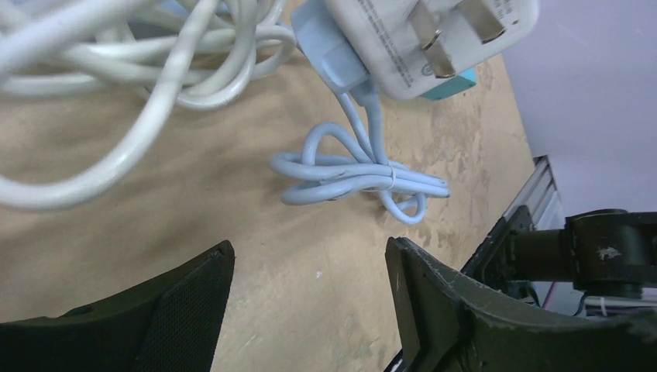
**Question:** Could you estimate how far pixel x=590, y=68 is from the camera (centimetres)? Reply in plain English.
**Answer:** It's about 53.6 centimetres away.

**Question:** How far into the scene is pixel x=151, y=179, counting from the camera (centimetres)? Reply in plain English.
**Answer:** That's 16.4 centimetres.

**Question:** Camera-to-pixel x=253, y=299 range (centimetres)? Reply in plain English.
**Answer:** Its depth is about 19.0 centimetres.

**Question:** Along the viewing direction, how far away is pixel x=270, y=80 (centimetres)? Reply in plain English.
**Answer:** Pixel x=270, y=80 sits about 22.4 centimetres away.

